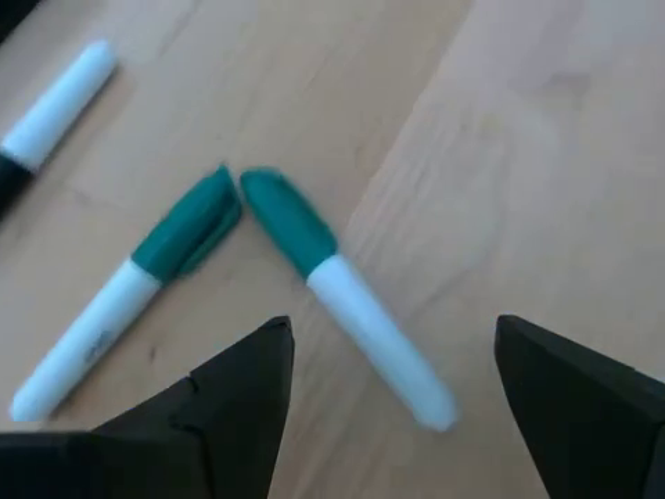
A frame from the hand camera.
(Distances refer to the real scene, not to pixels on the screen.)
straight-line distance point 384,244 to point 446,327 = 3.1 cm
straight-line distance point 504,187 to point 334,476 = 9.6 cm
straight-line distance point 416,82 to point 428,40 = 1.8 cm
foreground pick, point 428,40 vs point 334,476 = Point 334,476
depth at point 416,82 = 15.3 cm
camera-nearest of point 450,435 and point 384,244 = Point 450,435
